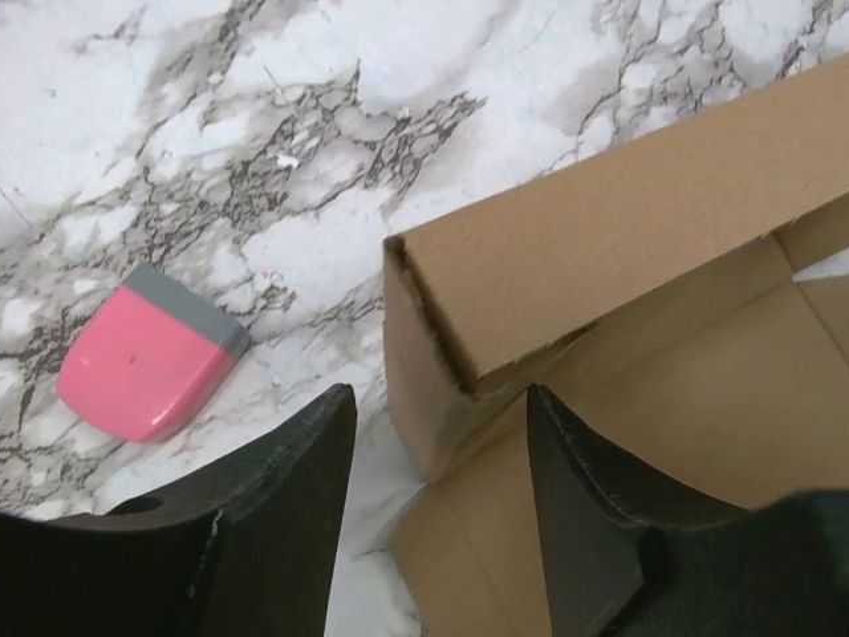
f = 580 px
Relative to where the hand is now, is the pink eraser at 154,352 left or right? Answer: left
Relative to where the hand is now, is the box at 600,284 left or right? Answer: right
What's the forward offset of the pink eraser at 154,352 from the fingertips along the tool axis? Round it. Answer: Something like 3 cm.
